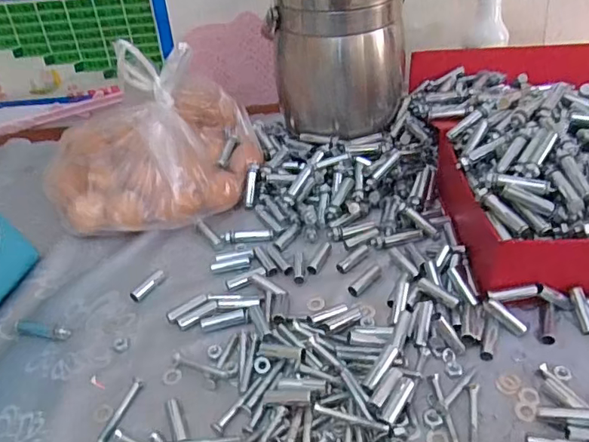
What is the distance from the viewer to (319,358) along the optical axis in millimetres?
428

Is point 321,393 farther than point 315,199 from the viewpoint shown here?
No

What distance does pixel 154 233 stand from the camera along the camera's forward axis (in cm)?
58.6

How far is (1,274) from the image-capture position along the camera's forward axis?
51.6 centimetres

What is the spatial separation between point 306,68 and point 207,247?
24.4cm

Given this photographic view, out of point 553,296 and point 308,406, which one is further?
point 553,296

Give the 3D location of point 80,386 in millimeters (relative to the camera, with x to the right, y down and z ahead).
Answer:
(-178, 138, 437)

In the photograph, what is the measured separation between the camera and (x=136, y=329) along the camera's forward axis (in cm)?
48.1

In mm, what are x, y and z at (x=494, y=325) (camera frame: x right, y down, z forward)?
(169, 89, 445)

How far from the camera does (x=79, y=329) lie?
0.49m

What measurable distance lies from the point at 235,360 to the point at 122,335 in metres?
0.12

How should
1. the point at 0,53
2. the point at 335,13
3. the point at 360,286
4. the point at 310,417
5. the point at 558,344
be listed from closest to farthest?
1. the point at 310,417
2. the point at 558,344
3. the point at 360,286
4. the point at 335,13
5. the point at 0,53

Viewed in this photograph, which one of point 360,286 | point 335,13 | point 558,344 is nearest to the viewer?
point 558,344

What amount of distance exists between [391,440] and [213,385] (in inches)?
5.86

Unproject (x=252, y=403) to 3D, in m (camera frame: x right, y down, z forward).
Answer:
(-0.033, 0.142, 0.408)

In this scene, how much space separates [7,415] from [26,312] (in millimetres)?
112

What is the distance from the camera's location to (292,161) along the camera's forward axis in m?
0.64

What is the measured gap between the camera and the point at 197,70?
0.78m

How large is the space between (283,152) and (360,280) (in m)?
0.21

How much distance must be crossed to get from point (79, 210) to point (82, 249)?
0.140 ft

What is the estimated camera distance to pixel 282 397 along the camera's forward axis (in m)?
0.40

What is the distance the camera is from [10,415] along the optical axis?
0.42 metres

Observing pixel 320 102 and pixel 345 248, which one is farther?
pixel 320 102
